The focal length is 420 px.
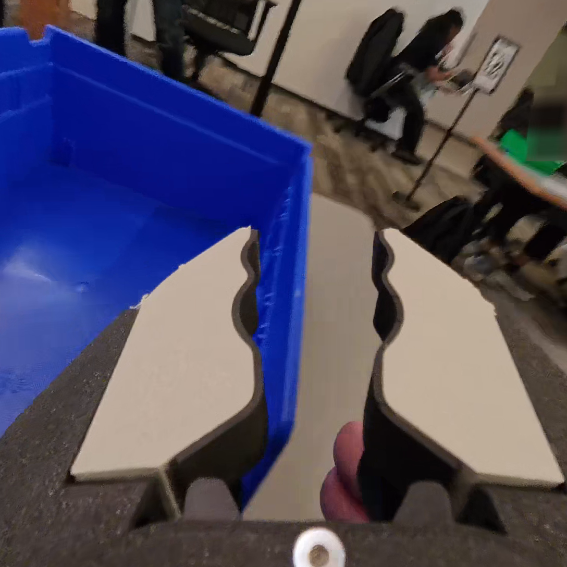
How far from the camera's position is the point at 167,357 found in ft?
0.271

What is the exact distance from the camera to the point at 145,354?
0.083 m

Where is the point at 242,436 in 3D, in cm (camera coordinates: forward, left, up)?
(7.2, 0.6, -2.5)

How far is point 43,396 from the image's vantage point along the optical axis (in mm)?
77

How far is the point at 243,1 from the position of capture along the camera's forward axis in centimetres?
250.2

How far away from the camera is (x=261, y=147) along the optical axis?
1.143ft

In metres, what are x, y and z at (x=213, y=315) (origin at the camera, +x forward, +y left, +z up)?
(0.092, 0.014, -0.007)

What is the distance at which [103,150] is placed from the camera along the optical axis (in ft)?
1.177

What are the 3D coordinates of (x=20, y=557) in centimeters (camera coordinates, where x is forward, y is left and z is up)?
(5.6, 3.2, -3.4)

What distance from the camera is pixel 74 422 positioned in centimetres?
7.2

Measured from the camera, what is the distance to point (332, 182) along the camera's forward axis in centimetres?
281.8

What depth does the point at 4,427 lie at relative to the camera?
0.196 meters
